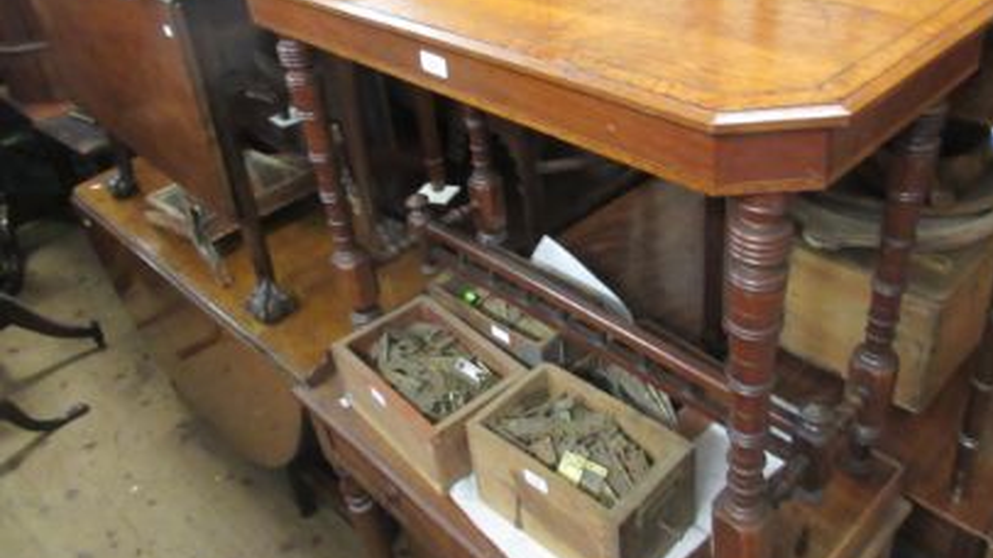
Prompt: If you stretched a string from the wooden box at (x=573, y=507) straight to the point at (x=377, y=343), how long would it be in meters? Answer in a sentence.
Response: I get 0.48 metres.

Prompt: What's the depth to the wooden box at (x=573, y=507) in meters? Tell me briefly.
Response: Depth: 1.48 metres.

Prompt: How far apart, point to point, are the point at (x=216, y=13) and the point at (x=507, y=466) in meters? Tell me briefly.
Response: Straight line: 0.83 metres.

